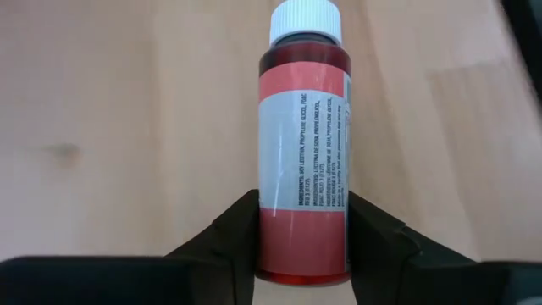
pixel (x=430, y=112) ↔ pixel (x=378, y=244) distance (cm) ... 9.0
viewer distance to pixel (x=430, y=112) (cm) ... 13.2
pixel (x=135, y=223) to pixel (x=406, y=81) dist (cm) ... 14.9
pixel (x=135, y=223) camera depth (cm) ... 13.0
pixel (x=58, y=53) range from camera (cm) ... 15.4
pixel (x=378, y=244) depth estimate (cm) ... 7.1
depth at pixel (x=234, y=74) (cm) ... 14.3
